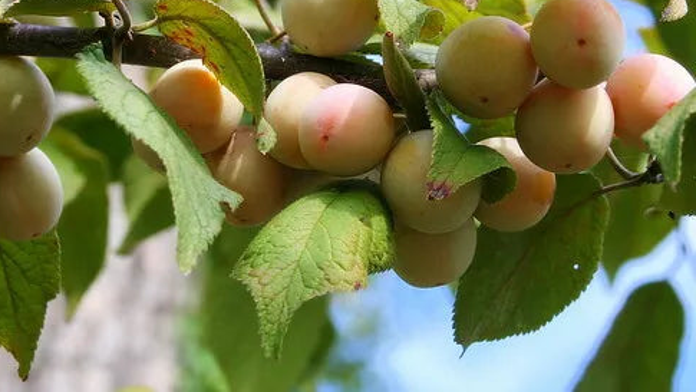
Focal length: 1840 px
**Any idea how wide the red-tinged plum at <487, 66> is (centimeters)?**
around 2.5 centimeters

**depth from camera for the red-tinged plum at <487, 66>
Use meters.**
around 0.446 meters

